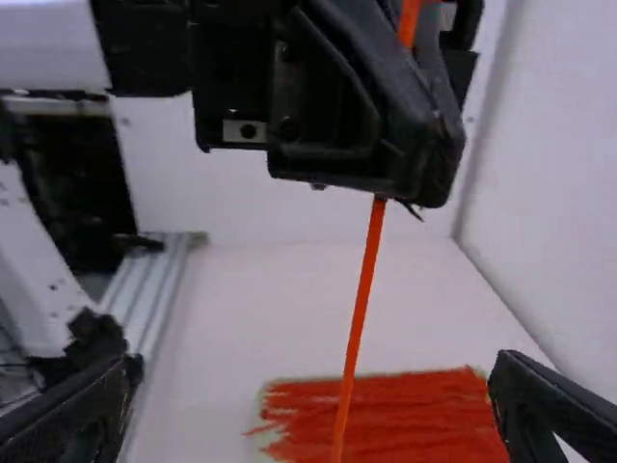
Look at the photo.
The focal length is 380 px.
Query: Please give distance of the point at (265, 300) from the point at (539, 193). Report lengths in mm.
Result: Approximately 556 millimetres.
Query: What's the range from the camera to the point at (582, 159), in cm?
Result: 60.0 centimetres, roughly.
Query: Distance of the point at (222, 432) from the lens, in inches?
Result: Around 20.2 inches.
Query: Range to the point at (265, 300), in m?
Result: It's roughly 0.749 metres from the lens.
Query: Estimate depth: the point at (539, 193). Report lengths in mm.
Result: I'd estimate 697 millimetres.
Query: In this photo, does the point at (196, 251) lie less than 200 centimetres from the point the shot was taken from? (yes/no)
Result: yes
